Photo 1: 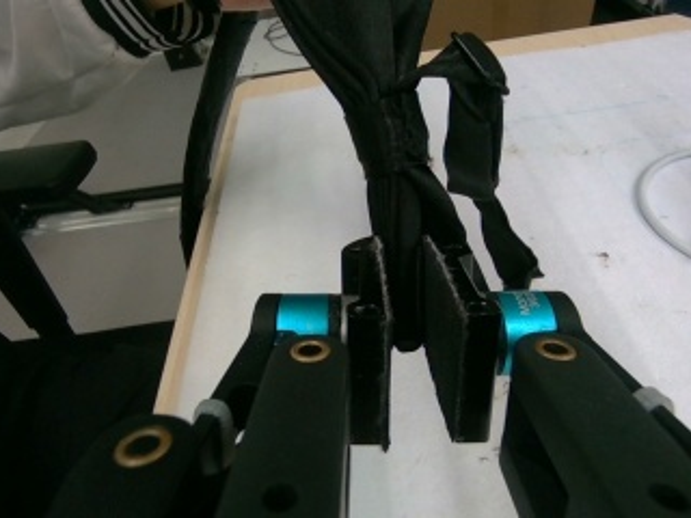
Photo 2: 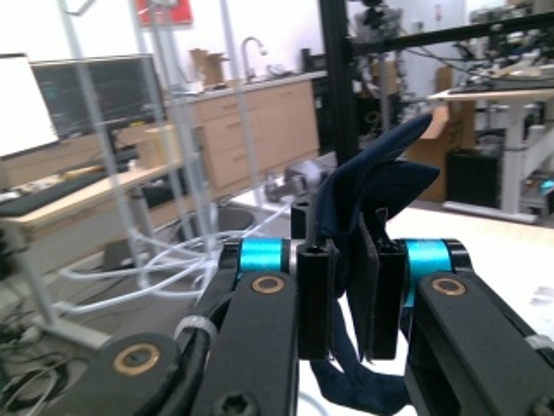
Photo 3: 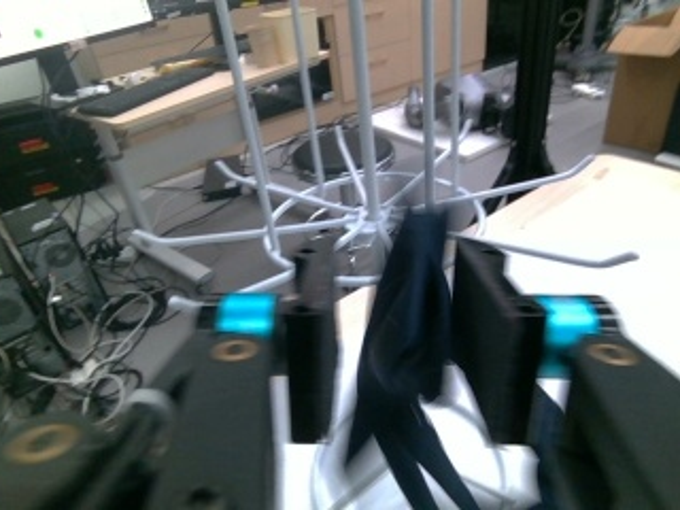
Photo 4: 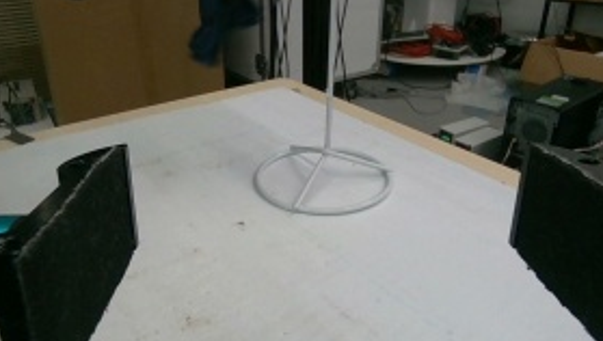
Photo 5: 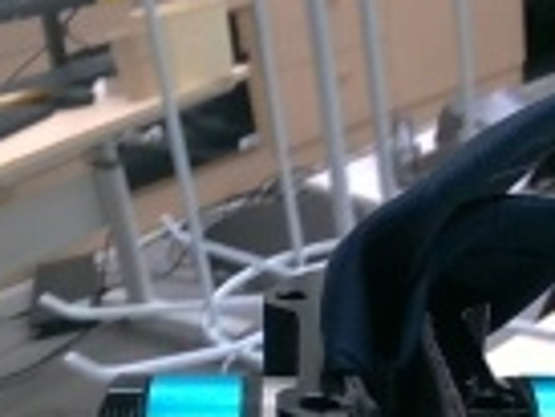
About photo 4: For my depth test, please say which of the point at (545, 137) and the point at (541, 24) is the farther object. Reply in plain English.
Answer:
Of the point at (545, 137) and the point at (541, 24), the one farther from the camera is the point at (541, 24).
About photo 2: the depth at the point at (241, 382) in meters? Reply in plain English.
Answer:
The point at (241, 382) lies at roughly 0.051 meters from the camera.
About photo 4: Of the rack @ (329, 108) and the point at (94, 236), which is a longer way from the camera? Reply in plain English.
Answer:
For the rack @ (329, 108) versus the point at (94, 236), the deeper object is the rack @ (329, 108).
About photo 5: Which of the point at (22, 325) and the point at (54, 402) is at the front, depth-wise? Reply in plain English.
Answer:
Between the point at (22, 325) and the point at (54, 402), the one that comes first in depth is the point at (54, 402).
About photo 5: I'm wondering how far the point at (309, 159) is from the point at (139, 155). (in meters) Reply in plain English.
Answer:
A straight line from the point at (139, 155) to the point at (309, 159) would be 0.673 meters long.
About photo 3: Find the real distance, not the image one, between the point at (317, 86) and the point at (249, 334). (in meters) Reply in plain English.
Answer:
A string stretched from the point at (317, 86) to the point at (249, 334) would measure 2.994 meters.
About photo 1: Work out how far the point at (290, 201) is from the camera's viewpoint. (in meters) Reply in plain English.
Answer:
Along the camera's viewing axis, the point at (290, 201) is 0.376 meters out.
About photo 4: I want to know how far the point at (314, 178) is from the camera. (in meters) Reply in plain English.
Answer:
The point at (314, 178) has a depth from the camera of 0.453 meters.
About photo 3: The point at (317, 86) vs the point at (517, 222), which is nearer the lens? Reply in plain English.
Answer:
Of the point at (317, 86) and the point at (517, 222), the camera is closer to the point at (517, 222).
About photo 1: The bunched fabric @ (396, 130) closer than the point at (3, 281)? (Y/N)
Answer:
Y
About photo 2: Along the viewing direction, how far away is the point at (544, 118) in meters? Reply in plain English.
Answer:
The depth of the point at (544, 118) is 2.421 meters.
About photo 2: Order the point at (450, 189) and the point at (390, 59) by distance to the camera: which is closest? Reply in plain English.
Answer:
Between the point at (450, 189) and the point at (390, 59), the lens is nearest to the point at (450, 189).
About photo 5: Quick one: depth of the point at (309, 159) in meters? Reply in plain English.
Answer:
The estimated depth of the point at (309, 159) from the camera is 3.205 meters.
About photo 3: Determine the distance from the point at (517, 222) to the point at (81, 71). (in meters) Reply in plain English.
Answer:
From the point at (517, 222) to the point at (81, 71) it is 1.497 meters.
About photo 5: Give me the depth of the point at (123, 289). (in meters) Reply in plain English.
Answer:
The camera is separated from the point at (123, 289) by 2.192 meters.
